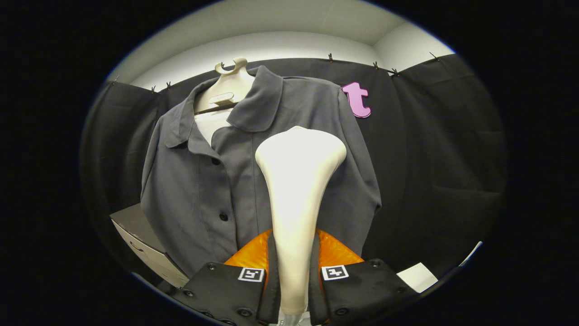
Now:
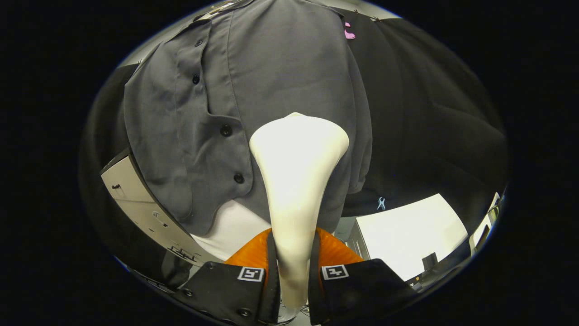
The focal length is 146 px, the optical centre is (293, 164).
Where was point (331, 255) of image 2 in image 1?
on the gripper
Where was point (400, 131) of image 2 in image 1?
[401, 216]
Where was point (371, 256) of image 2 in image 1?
out of view
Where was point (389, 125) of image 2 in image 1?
[392, 212]
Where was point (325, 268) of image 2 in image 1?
on the gripper
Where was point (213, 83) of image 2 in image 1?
hidden
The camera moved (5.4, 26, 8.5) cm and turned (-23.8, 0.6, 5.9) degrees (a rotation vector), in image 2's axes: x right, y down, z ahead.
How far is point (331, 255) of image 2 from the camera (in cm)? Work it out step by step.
Same point in image 1: it moves with the camera, so can't triangulate
Depth: about 8.0 cm
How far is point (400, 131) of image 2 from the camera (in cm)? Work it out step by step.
Same point in image 1: (401, 216)
Lens distortion: too large to triangulate
Depth: about 77.0 cm
